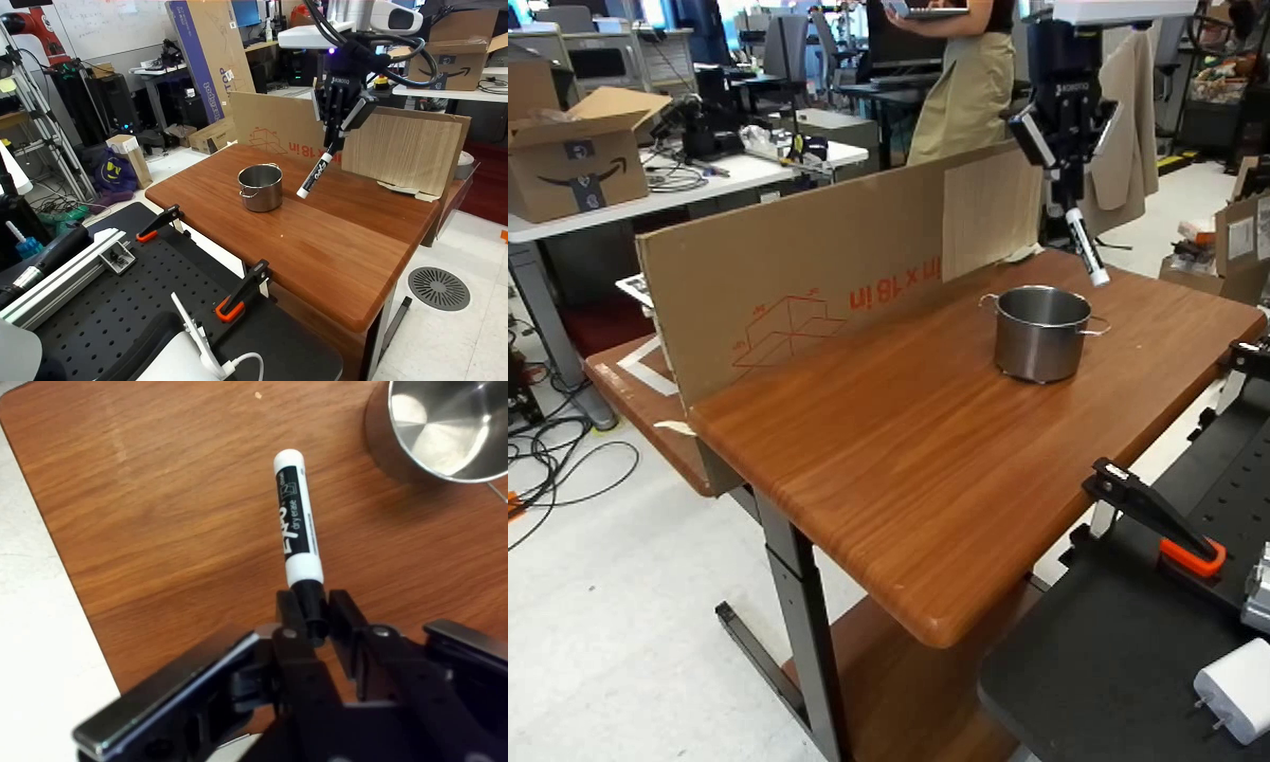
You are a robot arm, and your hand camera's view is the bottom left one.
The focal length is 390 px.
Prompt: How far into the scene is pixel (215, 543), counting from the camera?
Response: 300 mm.

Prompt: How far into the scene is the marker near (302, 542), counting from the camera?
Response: 185 mm.

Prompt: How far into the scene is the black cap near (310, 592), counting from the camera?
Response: 168 mm.

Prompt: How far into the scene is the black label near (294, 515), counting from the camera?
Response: 195 mm.

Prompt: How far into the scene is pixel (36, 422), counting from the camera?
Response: 294 mm.

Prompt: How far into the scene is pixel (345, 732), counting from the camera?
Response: 78 mm.

